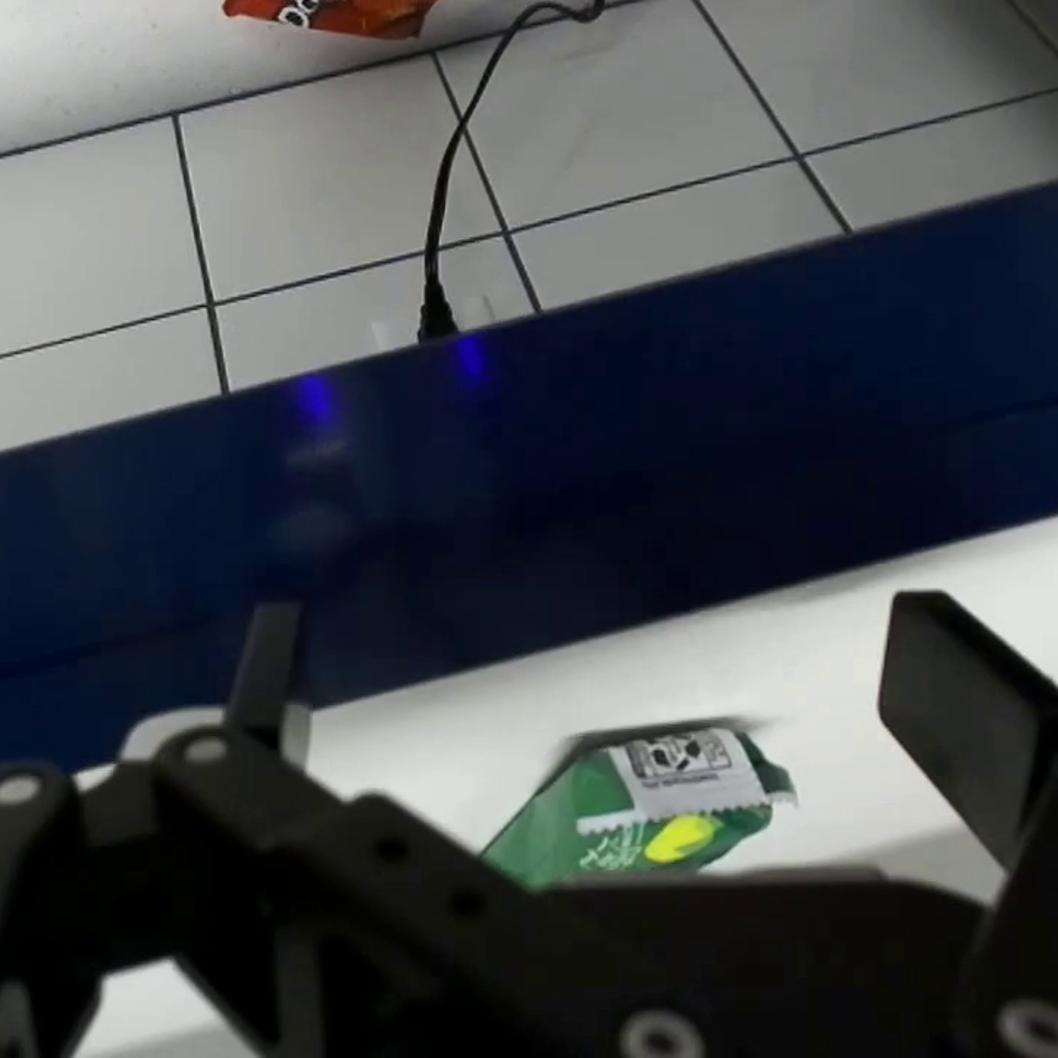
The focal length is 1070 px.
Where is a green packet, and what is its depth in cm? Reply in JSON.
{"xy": [660, 795], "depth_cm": 21.5}
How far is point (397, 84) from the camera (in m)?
0.803
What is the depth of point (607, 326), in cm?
21.2
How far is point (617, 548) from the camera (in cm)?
19.0
